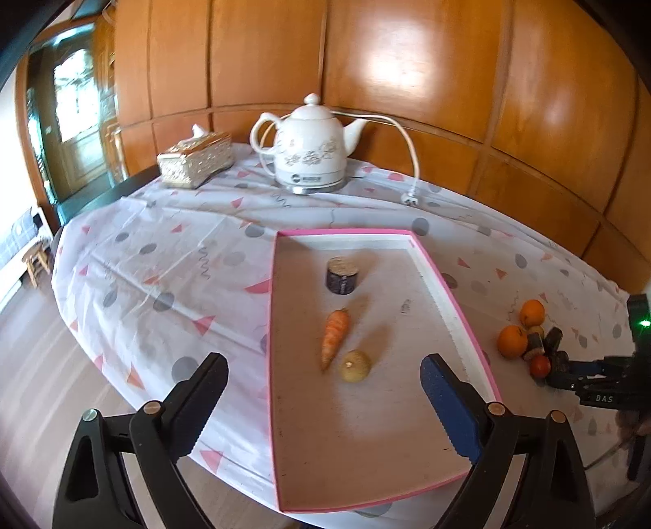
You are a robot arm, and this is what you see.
What's the z-distance of the pink tray near (468, 350) from the camera (centimetres)? Answer in JSON. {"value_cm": 21.3}
If I'm looking through this camera, how far away is the wood-panelled wall near (407, 81) (centimetres)? Answer in JSON. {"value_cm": 37.6}
Need depth of point (385, 336) from the camera. Use centimetres. Answer in JSON. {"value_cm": 24.3}
